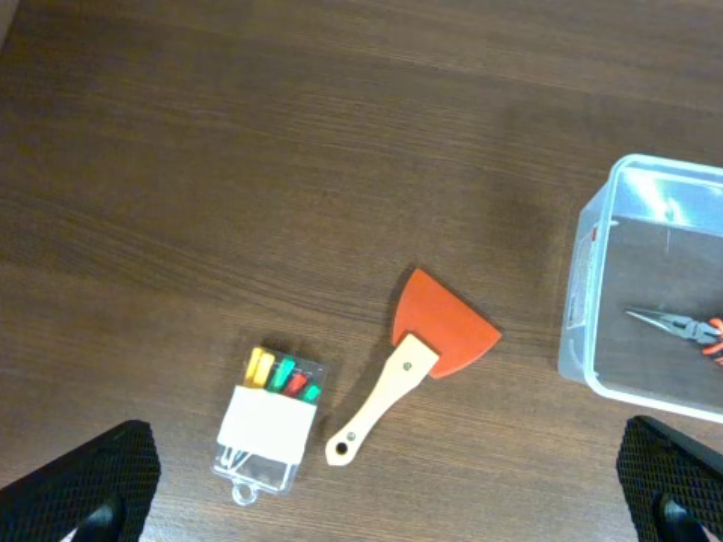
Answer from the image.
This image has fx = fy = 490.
Relative to the fingertips, the closer of the pliers and the orange-bladed scraper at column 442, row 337 is the orange-bladed scraper.
